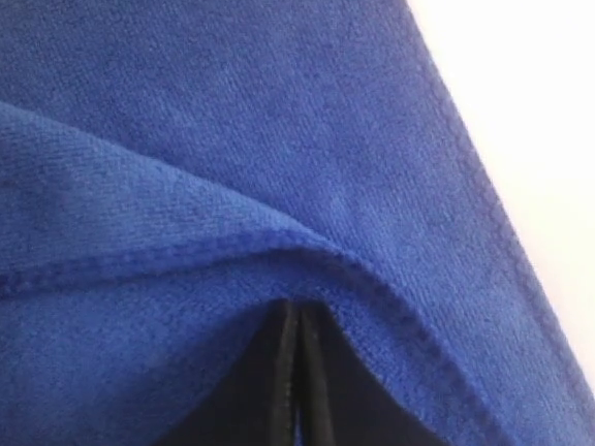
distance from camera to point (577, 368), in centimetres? 12.3 centimetres.
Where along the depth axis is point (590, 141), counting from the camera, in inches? 4.9 inches.
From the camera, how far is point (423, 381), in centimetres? 11.9 centimetres.
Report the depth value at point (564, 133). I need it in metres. 0.124 metres.
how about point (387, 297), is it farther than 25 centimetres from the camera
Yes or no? No.
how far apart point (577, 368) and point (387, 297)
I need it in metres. 0.050 metres.
